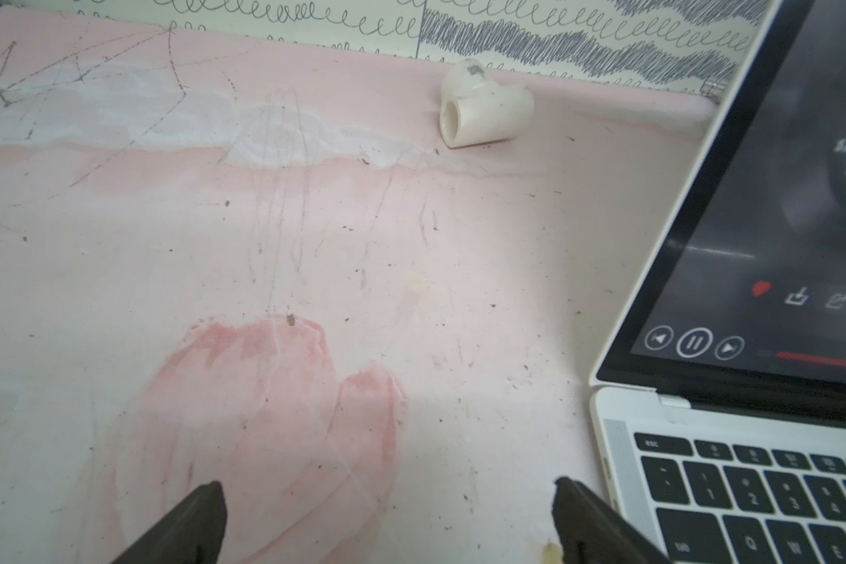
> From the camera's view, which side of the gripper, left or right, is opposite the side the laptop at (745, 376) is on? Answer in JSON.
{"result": "left"}
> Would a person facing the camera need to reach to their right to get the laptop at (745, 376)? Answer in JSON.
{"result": "no"}
